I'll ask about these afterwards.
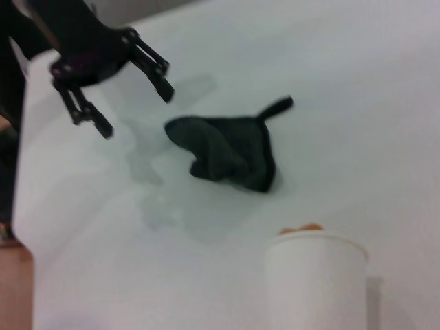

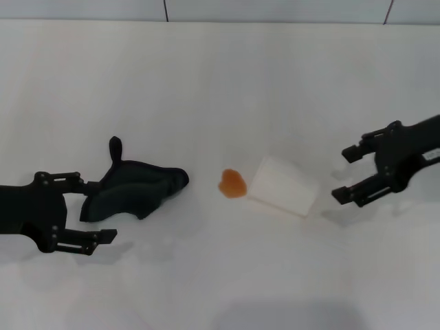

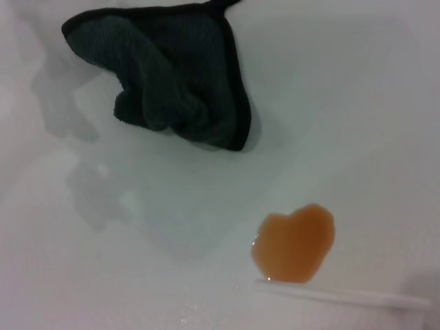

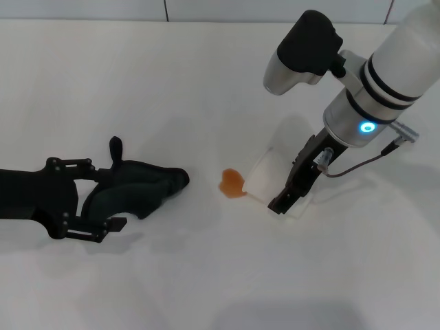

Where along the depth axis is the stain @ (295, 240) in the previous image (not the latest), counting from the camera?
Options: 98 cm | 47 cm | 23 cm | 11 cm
23 cm
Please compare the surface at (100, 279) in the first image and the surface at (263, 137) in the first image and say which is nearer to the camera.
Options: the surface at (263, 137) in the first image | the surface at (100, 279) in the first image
the surface at (100, 279) in the first image
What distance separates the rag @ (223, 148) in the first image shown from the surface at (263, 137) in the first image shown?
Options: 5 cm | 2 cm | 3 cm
5 cm
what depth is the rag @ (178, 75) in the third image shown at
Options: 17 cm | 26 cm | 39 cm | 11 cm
26 cm
